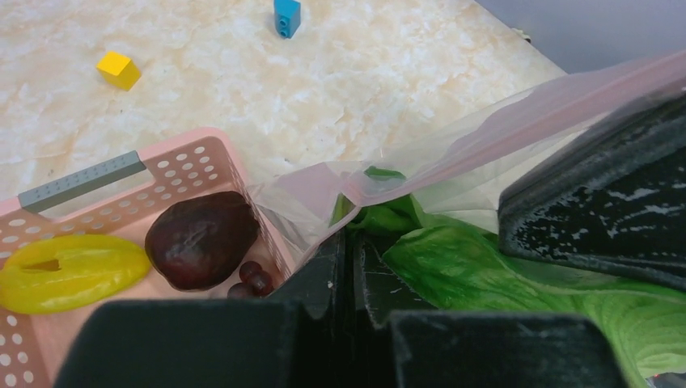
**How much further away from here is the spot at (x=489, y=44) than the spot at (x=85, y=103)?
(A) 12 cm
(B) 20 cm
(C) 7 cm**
A

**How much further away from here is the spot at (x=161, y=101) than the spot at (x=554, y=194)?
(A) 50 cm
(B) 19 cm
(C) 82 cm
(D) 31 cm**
D

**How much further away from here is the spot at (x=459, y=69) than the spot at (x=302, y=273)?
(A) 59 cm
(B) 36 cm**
B

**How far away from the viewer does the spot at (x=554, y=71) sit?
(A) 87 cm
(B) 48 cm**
B

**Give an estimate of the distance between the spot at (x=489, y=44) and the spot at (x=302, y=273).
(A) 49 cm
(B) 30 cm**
A

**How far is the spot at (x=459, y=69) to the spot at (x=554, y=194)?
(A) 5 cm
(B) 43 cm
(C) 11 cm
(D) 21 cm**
B

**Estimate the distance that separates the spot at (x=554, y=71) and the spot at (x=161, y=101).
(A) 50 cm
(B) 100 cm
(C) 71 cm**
A

